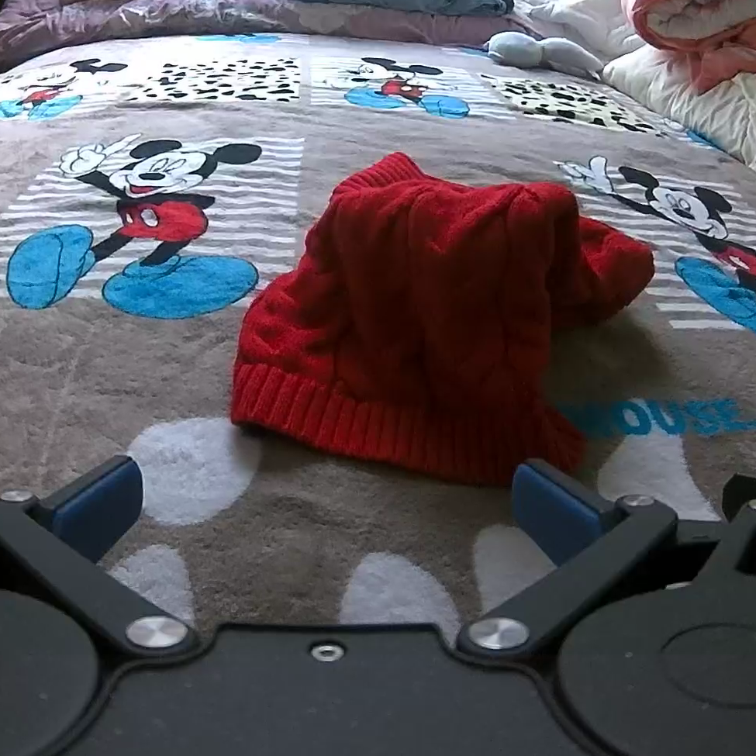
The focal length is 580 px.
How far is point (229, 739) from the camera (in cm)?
4.5
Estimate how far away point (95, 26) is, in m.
1.204
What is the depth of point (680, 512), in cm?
27.0
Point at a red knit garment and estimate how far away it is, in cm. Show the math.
Pixel: (401, 346)
Opposite edges: (407, 467), (473, 187)
Size in pixels = √((473 − 407)² + (467 − 187)²) = 288 px
True size ≈ 15.9 cm
Depth = focal length × true size / size in pixels = 580 × 15.9 / 288 = 32.0 cm
